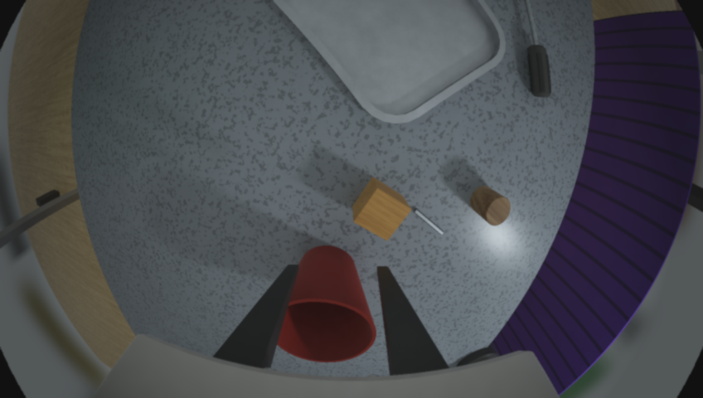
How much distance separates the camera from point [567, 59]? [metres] 0.169 m.
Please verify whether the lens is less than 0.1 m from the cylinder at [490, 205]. No.
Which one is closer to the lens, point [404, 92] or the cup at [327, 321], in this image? Point [404, 92].
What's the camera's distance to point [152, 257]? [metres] 0.251 m.
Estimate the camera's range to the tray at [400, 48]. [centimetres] 17.6 cm.
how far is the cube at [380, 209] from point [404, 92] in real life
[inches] 4.1 in.
